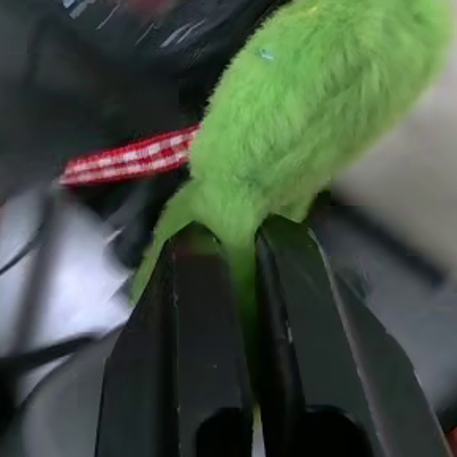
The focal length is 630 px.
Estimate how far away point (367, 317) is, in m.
0.074
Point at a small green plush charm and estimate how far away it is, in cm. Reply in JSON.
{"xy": [339, 65], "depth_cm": 8.1}
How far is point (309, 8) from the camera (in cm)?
8.6
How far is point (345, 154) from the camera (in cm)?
8.7
